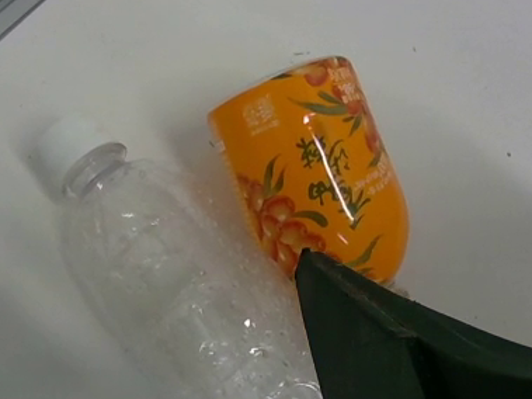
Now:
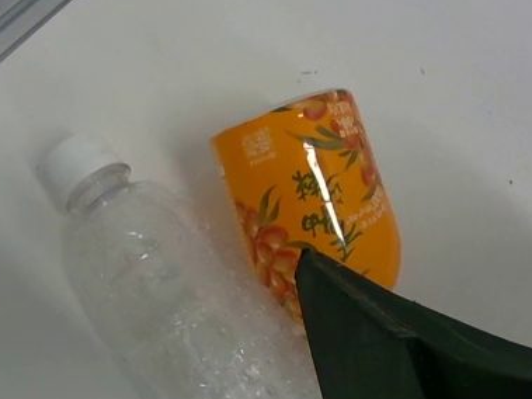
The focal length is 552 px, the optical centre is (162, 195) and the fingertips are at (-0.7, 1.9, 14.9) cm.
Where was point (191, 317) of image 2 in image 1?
[199, 292]
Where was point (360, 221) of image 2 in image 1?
[367, 187]
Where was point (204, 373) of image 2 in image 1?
[215, 348]
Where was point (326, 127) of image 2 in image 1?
[328, 92]
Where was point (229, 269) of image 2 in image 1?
[235, 241]
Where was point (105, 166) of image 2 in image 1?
[100, 145]
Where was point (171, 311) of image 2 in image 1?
[177, 287]
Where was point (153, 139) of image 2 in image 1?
[147, 124]
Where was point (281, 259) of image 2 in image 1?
[288, 230]
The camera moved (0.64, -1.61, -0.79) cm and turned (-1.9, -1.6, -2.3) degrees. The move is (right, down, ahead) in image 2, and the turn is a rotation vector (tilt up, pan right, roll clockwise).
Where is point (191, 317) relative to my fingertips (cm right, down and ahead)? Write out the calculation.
Match in image 1: (199, 292)
Lens distortion: small
Without the rotation = (199, 292) rotated by (1.9, 1.6, 2.3) degrees = (211, 275)
Parallax in y = 275 - 317 = -42 px
Pixels from centre = 275 - 195 = 80 px
Depth = (focal length * move down - pixels from centre * move ahead) / parallax = (552 * (-1.61) - 80 * (-0.79)) / (-42) = (-888.72 - (-63.2)) / (-42) = -825.52 / (-42) = 19.7 cm
Right of the camera = (x - centre x) * depth / focal length = (191 - 162) * 19.7 / 552 = 1.0 cm
Down from the camera = (y - centre y) * depth / focal length = (317 - 195) * 19.7 / 552 = 4.4 cm
Offset = (right, down, depth) - fingertips = (1.0, 4.4, 19.7) - (-0.7, 1.9, 14.9) = (1.7, 2.5, 4.8) cm
Between the fingers? no
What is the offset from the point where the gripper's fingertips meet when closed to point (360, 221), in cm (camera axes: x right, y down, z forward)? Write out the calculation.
Match in image 1: (367, 187)
Lens distortion: small
Without the rotation = (367, 187) rotated by (1.9, 1.6, 2.3) degrees = (385, 177)
Parallax in y = 177 - 221 = -44 px
Pixels from centre = 177 - 195 = -18 px
Depth = (focal length * move down - pixels from centre * move ahead) / parallax = (552 * (-1.61) - (-18) * (-0.79)) / (-44) = (-888.72 - 14.22) / (-44) = -902.94 / (-44) = 20.5 cm
Right of the camera = (x - centre x) * depth / focal length = (360 - 162) * 20.5 / 552 = 7.4 cm
Down from the camera = (y - centre y) * depth / focal length = (221 - 195) * 20.5 / 552 = 1.0 cm
Offset = (right, down, depth) - fingertips = (7.4, 1.0, 20.5) - (-0.7, 1.9, 14.9) = (8.1, -0.9, 5.6) cm
Between the fingers? no
